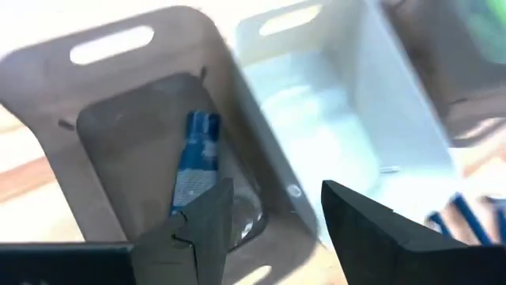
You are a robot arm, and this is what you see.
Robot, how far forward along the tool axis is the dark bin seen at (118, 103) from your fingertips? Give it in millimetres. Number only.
136
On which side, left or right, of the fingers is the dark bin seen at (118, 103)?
left
